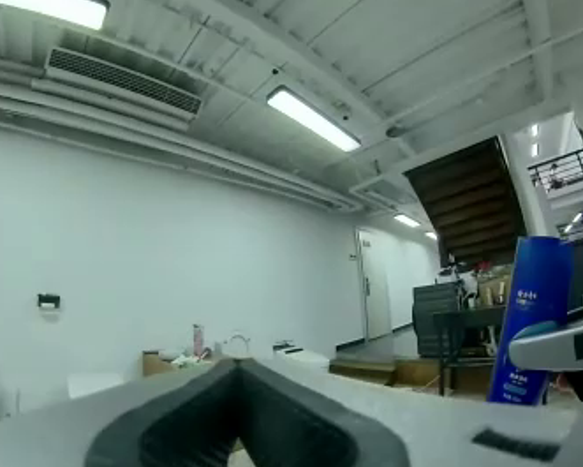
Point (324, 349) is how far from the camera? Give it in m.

It's roughly 3.749 metres from the lens.

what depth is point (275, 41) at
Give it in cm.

Around 156.0 centimetres.

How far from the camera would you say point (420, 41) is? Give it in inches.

Estimated at 73.4 inches.

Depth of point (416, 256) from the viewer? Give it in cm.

Roughly 731.2 centimetres.

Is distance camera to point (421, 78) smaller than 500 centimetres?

yes

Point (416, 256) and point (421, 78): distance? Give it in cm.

Estimated: 585.0 centimetres.

